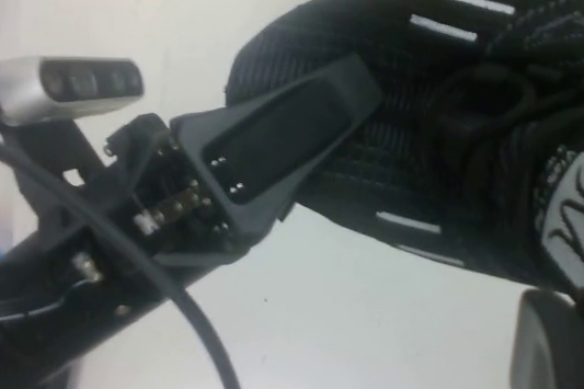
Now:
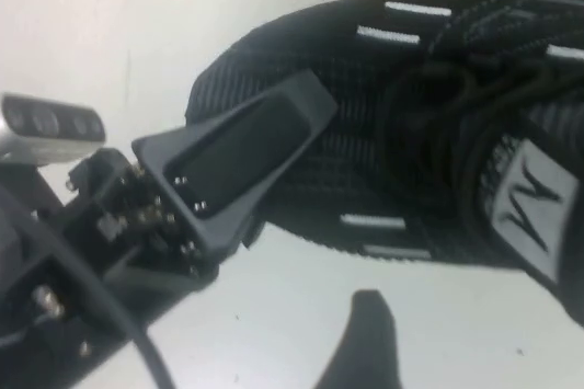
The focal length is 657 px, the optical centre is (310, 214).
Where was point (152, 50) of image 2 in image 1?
[189, 47]
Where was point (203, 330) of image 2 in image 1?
[232, 314]
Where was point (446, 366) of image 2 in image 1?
[469, 342]
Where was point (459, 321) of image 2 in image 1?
[482, 298]
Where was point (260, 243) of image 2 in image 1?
[288, 228]
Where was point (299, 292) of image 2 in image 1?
[326, 274]
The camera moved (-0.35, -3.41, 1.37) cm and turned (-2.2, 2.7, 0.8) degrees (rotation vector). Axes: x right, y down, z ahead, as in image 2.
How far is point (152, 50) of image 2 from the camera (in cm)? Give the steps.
Match in image 1: (189, 47)
Lens distortion: small
Corrected for the turn = (189, 47) rotated by (2.2, -2.7, -0.8) degrees = (153, 20)
Parallax in y = 20 − 50 = -30 px
Pixels from centre = 20 − 214 = -194 px
Depth = (focal length × move down − pixels from centre × move ahead) ÷ parallax = (657 × (-3.41) − (-194) × 1.37) ÷ (-30) = (-2240.37 − (-265.78)) ÷ (-30) = -1974.59 ÷ (-30) = 65.8 cm
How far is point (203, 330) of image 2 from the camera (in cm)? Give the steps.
Match in image 1: (232, 314)
Lens distortion: small
Corrected for the turn = (232, 314) rotated by (2.2, -2.7, -0.8) degrees = (202, 290)
Parallax in y = 290 − 330 = -40 px
Pixels from centre = 290 − 214 = 76 px
Depth = (focal length × move down − pixels from centre × move ahead) ÷ parallax = (657 × (-3.41) − 76 × 1.37) ÷ (-40) = (-2240.37 − 104.12) ÷ (-40) = -2344.49 ÷ (-40) = 58.6 cm
